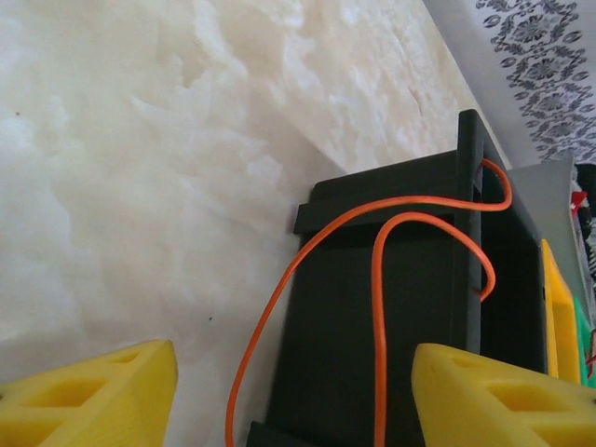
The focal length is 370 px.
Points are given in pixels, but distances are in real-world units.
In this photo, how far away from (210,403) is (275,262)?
0.060m

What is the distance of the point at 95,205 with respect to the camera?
10.7 centimetres

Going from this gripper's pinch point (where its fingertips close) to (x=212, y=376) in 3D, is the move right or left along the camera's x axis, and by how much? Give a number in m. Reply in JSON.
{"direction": "left", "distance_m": 0.029}

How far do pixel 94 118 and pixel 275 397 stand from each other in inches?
4.59

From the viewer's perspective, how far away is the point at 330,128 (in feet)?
0.658

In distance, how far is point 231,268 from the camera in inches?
5.55

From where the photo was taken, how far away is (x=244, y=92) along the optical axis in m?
0.156

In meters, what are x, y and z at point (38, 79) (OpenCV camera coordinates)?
(-0.070, -0.040, 0.100)

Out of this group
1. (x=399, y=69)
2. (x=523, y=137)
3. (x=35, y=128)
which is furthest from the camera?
(x=523, y=137)

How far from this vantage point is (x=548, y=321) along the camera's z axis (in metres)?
0.187

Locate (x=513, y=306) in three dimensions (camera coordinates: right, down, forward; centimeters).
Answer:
(11.5, 4.2, 18.8)

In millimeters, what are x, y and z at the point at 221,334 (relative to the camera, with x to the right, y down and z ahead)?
(-26, 40, 134)

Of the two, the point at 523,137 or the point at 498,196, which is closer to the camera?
the point at 498,196

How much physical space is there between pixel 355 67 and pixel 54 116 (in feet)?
0.592

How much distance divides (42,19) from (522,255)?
0.228 metres

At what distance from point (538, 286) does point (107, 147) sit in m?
0.204

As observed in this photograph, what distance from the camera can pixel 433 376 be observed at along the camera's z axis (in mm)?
81

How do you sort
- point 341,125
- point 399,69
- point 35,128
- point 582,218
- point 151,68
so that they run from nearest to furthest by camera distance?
1. point 35,128
2. point 151,68
3. point 341,125
4. point 399,69
5. point 582,218

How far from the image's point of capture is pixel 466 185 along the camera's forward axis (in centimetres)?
11.5

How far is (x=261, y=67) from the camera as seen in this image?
0.544 ft

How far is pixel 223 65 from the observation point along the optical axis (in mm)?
150

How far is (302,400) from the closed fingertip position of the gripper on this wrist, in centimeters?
4.7

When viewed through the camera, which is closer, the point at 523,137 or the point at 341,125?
the point at 341,125

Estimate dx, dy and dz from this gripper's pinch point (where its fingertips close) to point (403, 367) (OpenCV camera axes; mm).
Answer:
(33, 8, 15)

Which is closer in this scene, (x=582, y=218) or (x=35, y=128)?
(x=35, y=128)

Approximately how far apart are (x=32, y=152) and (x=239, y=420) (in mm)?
112

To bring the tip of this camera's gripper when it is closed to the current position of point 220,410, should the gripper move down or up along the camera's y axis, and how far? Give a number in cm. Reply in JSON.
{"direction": "down", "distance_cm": 3.1}
